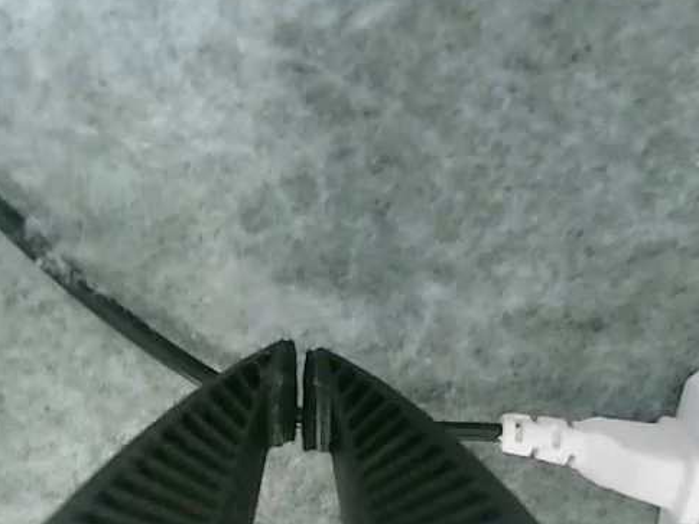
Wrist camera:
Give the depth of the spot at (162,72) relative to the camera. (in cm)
12.7 cm.
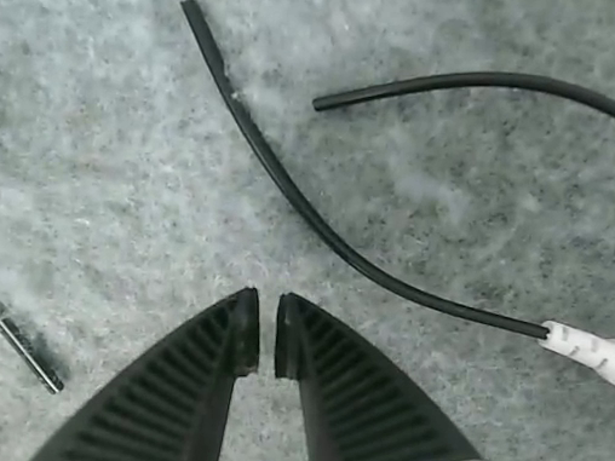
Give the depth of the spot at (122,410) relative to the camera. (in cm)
9.0 cm.
